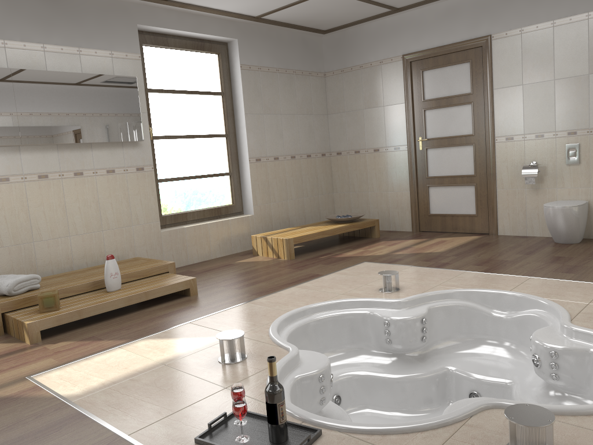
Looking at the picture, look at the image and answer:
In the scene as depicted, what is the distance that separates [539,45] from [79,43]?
4.36m

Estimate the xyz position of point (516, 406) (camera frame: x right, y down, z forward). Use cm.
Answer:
(73, 61, 171)

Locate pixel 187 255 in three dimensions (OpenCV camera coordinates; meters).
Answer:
(-1.15, 0.34, 5.40)

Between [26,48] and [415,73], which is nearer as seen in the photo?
[26,48]

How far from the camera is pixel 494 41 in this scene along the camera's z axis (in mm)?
5385

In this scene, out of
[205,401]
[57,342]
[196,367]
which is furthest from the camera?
[57,342]

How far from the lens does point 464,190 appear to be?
19.3ft

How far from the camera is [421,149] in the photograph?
6148 mm

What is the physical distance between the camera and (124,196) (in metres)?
4.87

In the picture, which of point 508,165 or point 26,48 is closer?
point 26,48

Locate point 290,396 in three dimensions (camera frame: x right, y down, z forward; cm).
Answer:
(-3, 81, 239)

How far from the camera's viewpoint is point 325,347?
347 centimetres

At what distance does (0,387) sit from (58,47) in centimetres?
300

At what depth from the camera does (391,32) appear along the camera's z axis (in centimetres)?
618

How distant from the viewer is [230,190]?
238 inches

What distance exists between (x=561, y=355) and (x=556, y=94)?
3340mm

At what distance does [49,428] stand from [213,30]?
14.9 feet

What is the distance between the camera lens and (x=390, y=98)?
20.8ft

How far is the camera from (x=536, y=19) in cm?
508

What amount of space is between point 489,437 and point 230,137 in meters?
4.78

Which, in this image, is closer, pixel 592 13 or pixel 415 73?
pixel 592 13

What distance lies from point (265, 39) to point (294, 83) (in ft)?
2.18

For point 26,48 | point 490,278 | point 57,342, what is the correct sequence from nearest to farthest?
point 57,342
point 490,278
point 26,48
